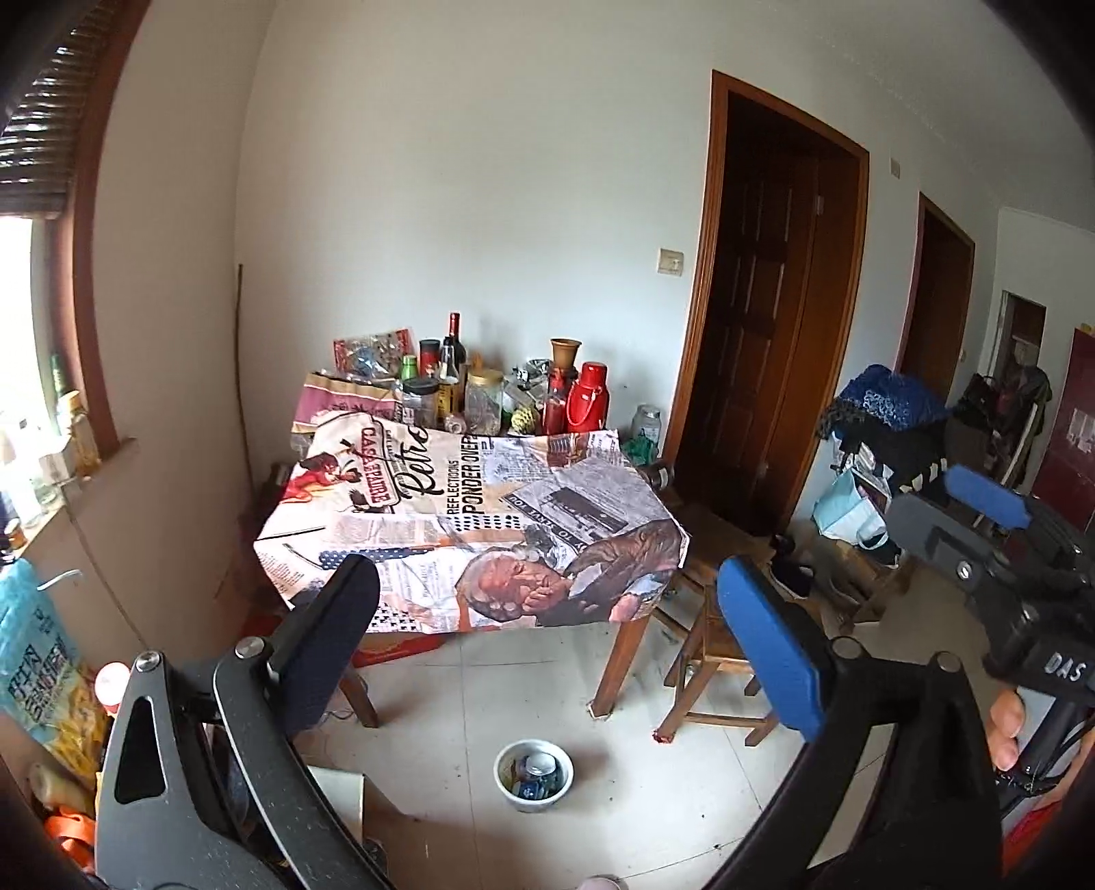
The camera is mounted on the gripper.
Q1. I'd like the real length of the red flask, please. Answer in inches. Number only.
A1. 6.8

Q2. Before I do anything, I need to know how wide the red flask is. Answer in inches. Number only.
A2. 4.1

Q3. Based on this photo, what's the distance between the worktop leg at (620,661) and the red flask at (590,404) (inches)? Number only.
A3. 25.0

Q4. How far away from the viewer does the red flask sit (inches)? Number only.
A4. 40.4

